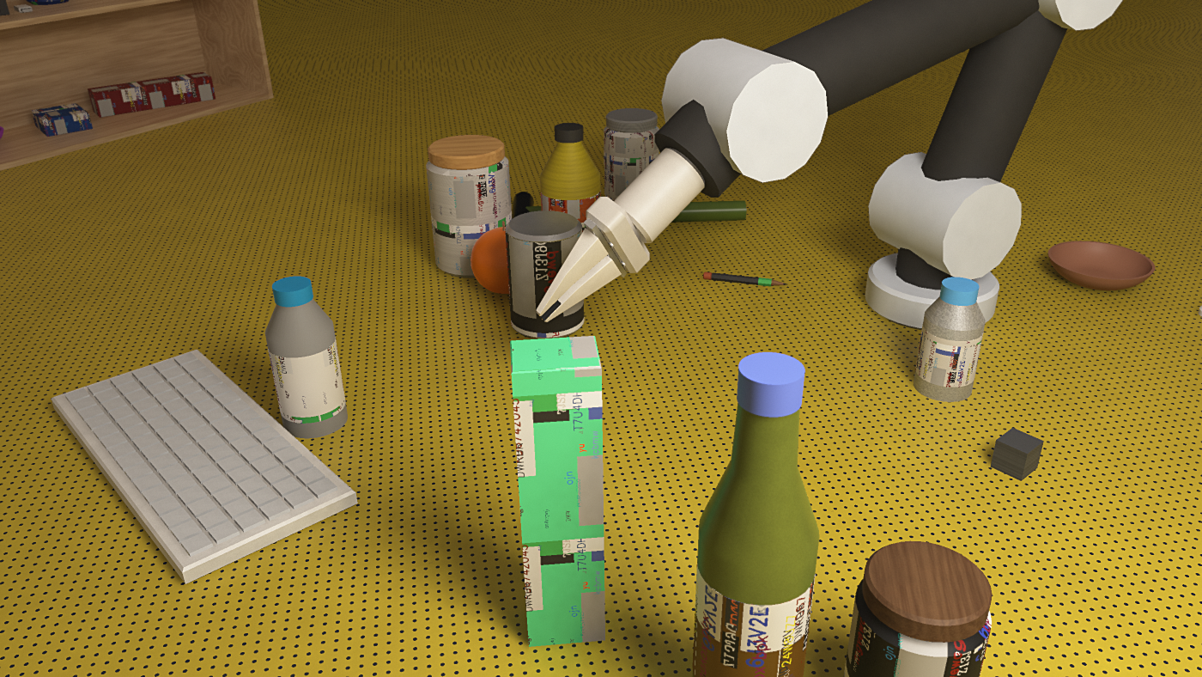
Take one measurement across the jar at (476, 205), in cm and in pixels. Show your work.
Actual span ≈ 8.6 cm
Edge pixels: (430, 210), (510, 202)
Span in pixels = √((510 - 430)² + (210 - 202)²) = 80 px
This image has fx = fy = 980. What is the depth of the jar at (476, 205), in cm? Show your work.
Distance from the camera = focal length · actual span / span in pixels = 980 · 8.6 / 80 = 105.3 cm
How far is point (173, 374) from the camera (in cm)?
88.1
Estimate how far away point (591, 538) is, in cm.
57.4
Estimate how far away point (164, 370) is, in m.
0.889
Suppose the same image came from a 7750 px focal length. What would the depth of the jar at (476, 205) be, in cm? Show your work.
Distance from the camera = focal length · actual span / span in pixels = 7750 · 8.6 / 80 = 833.1 cm
